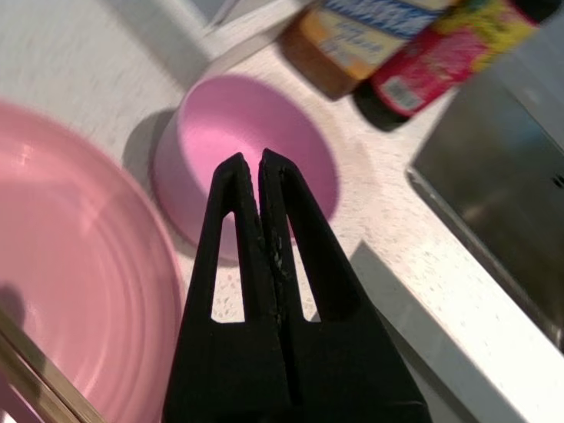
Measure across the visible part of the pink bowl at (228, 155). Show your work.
Actual size ≈ 12.1 cm
Opposite edges: (152, 171), (323, 137)
Size in pixels = √((323 - 152)² + (171 - 137)²) = 174 px
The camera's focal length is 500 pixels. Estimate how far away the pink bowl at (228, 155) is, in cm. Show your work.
Depth = focal length × actual size / size in pixels = 500 × 12.1 / 174 = 34.8 cm
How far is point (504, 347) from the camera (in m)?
0.430
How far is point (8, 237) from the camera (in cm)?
26.2
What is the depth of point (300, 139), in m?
0.352
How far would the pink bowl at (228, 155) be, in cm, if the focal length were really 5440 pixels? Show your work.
Depth = focal length × actual size / size in pixels = 5440 × 12.1 / 174 = 378.3 cm
